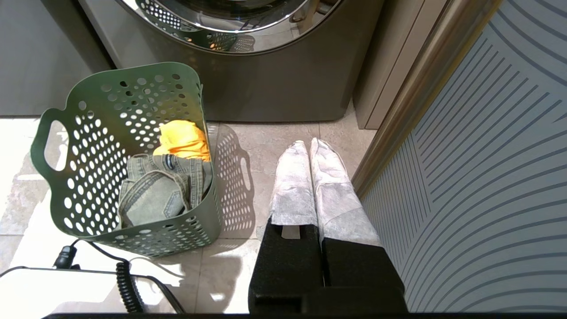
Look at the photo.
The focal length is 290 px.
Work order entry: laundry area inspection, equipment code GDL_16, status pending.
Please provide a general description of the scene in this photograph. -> A green perforated basket containing folded grey fabric and an orange item stands on a sunlit tiled floor in front of a dark appliance with a round door. A black gripper with two white-covered fingers extends into view from the bottom. A panel with a pattern of curved lines is visible on the right, and black cables lie at the lower left.
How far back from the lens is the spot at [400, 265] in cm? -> 43.5 cm.
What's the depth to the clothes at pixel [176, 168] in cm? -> 71.8 cm.
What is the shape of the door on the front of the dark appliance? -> Round
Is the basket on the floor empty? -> No, the basket contains fabric items.
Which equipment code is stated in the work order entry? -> GDL_16
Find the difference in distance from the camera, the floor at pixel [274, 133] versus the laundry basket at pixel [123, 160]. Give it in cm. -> 18.2 cm.
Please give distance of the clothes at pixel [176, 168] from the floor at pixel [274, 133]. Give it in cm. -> 34.1 cm.
